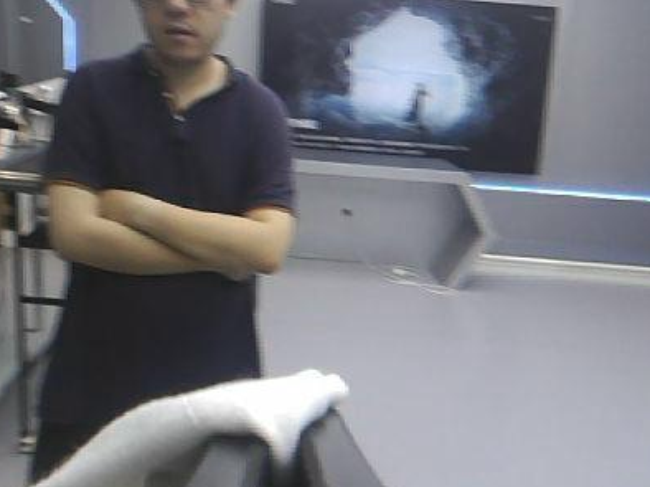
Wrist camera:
Could you estimate how far pixel <126, 184> is from the camera?
[A] 1.45 m
[B] 2.88 m
-> A
Could you estimate how far pixel <358, 289> is from the camera?
[A] 2.99 m
[B] 5.08 m
[C] 8.63 m
[D] 14.67 m
-> B
Could you estimate how far pixel <599, 182> is from the camera?
[A] 3.42 m
[B] 2.11 m
[C] 5.53 m
[D] 1.30 m
-> C
Could you estimate how far pixel <167, 372> is from the camera?
[A] 6.99 m
[B] 0.67 m
[C] 1.46 m
[D] 3.19 m
-> C
Could you estimate how far pixel <614, 261> is from the camera?
[A] 5.67 m
[B] 12.10 m
-> A
Could you estimate how far pixel <480, 86> is from the camera?
[A] 1.14 m
[B] 5.41 m
[C] 2.48 m
-> B
For the log: distance between pixel <599, 182> and pixel <358, 289>?
[A] 7.74 m
[B] 1.80 m
[C] 16.07 m
[D] 3.73 m
-> B
